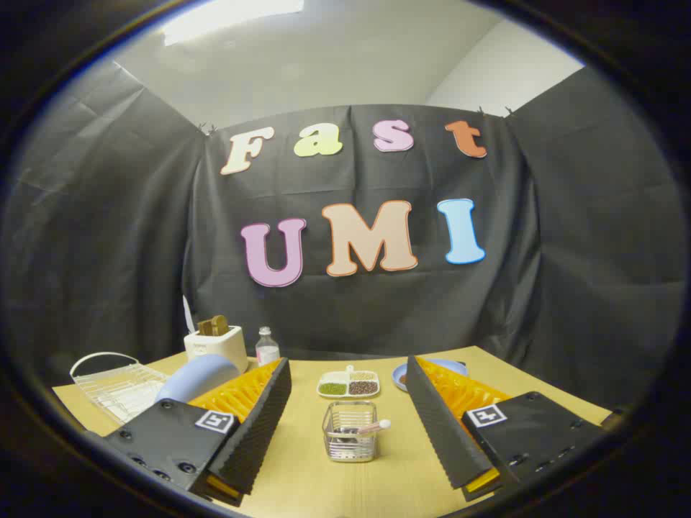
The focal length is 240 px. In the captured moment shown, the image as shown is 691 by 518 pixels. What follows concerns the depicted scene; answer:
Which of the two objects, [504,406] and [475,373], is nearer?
[504,406]

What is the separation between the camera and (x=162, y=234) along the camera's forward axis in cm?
78.0

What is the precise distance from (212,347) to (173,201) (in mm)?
800

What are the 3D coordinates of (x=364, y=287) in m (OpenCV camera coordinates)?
(0.072, 0.123, 0.885)

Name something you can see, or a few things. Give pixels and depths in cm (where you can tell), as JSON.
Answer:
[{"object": "white toaster", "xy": [216, 347], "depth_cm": 48.8}, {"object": "small clear bottle", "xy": [267, 346]}, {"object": "wooden table", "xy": [381, 475]}]

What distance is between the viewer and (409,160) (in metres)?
0.922

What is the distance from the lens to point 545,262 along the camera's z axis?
0.711 meters

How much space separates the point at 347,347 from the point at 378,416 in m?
0.502

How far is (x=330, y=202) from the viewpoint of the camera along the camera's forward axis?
940 millimetres

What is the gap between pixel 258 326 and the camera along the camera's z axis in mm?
901

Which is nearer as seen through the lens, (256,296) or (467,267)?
(467,267)

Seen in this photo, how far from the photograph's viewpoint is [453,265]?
2.744 ft

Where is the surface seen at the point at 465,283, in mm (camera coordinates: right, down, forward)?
(454, 101, 809)

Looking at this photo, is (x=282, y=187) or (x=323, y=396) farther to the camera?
(x=282, y=187)

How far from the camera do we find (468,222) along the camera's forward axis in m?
0.843

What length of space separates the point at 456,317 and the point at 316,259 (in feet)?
1.971

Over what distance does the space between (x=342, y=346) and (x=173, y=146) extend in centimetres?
132.2

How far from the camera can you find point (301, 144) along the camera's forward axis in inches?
38.86
